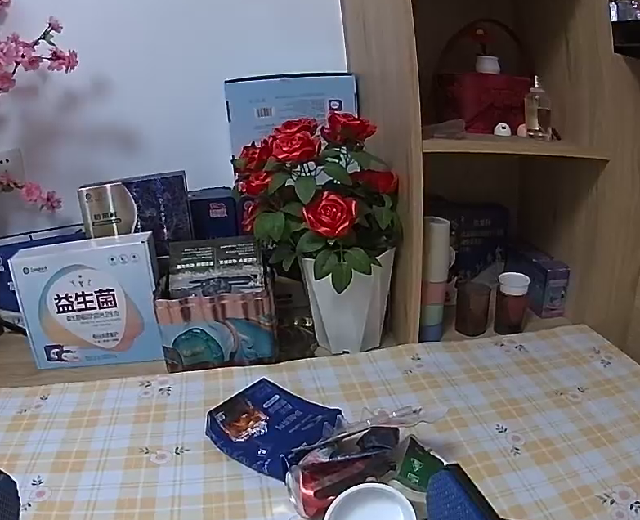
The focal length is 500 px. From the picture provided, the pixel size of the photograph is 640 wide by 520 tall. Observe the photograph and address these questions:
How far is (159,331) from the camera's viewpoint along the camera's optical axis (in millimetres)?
819

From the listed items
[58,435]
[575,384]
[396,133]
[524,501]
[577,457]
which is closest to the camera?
[524,501]

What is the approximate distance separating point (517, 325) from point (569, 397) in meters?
0.27

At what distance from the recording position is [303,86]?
999 mm

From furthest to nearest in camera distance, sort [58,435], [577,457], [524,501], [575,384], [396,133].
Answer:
[396,133]
[575,384]
[58,435]
[577,457]
[524,501]

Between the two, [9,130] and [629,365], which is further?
[9,130]

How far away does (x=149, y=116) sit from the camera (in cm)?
103.9

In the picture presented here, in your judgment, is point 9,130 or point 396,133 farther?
point 9,130

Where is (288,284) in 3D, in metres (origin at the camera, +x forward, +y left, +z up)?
(1.103, 0.068, -0.055)

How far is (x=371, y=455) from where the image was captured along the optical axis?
1.703 feet

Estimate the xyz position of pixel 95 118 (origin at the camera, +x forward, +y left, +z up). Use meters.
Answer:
(1.019, 0.486, 0.330)

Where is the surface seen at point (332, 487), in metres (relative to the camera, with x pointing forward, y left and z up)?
(0.475, -0.019, -0.228)

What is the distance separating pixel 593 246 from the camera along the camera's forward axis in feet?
3.07

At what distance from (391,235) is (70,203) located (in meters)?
0.73

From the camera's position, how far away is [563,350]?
85.4cm

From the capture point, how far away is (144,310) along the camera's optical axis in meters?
0.87

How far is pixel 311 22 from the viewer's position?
1.04 meters

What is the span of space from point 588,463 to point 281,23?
1.00 meters

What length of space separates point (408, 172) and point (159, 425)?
1.813ft

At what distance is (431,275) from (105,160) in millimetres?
739

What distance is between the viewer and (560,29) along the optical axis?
2.959ft

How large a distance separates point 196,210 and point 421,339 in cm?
51.7

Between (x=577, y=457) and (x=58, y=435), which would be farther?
(x=58, y=435)
